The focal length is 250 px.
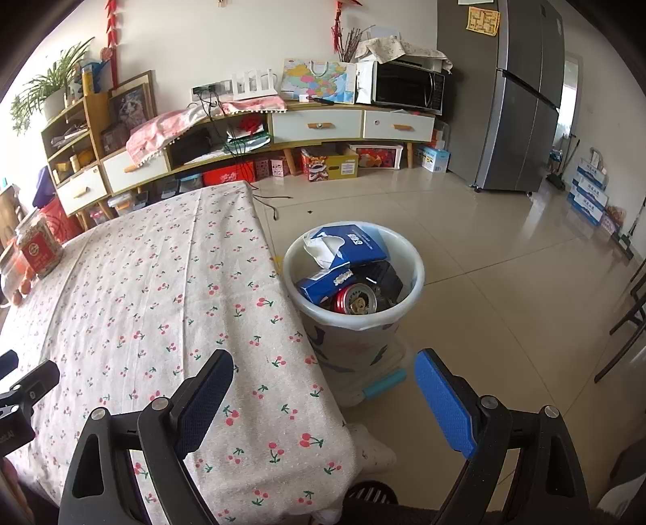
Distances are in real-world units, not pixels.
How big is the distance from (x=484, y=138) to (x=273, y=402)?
1.578m

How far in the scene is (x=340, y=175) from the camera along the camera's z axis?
4.013ft

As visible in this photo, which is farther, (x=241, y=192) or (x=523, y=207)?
(x=523, y=207)

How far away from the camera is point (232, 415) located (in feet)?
0.567

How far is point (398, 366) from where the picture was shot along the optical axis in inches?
16.17

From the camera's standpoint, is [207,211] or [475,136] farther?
[475,136]

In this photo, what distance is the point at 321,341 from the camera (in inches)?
13.10

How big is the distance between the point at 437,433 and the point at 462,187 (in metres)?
1.395

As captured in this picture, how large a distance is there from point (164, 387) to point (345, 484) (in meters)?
0.177

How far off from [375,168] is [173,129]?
1148 mm

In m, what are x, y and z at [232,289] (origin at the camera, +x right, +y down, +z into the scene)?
(-0.107, 0.006, 0.276)

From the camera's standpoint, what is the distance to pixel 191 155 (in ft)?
3.332

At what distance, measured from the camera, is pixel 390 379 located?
15.50 inches

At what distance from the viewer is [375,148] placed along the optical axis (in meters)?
1.274

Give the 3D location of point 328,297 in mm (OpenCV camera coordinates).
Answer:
(4, 15, 282)

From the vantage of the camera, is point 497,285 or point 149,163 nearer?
point 497,285

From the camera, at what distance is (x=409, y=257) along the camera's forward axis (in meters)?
0.338
